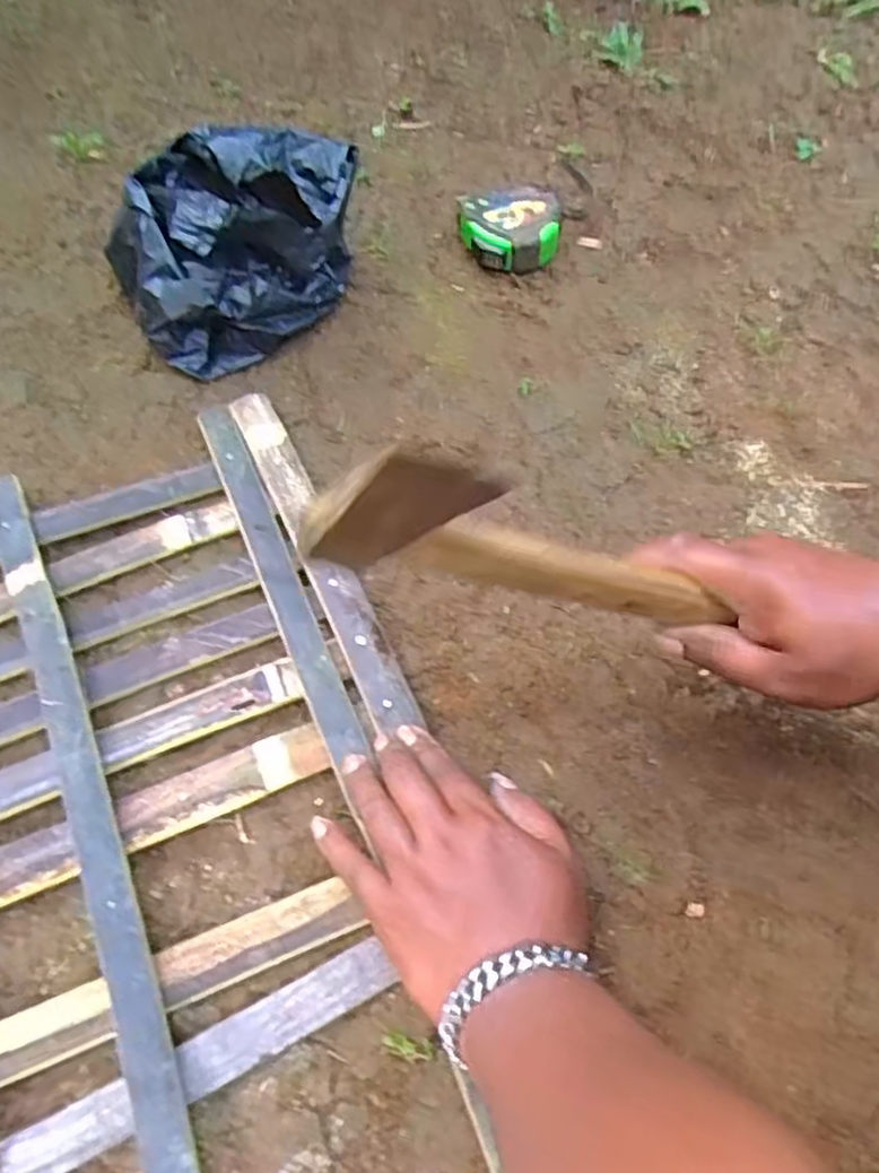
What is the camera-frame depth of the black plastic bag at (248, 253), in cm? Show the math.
Edges: (214, 125), (214, 381)
Actual size parallel to the image plane ≈ 19.7 cm
Size in the image = 381 - 125 = 256 px
Focal length ≈ 780 px
Depth = focal length * actual size / size in the image = 780 * 19.7 / 256 = 60.0 cm
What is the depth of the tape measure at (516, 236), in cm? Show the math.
Edges: (458, 231), (561, 231)
Actual size parallel to the image plane ≈ 8.6 cm
Size in the image = 561 - 458 = 103 px
Depth = focal length * actual size / size in the image = 780 * 8.6 / 103 = 65.1 cm
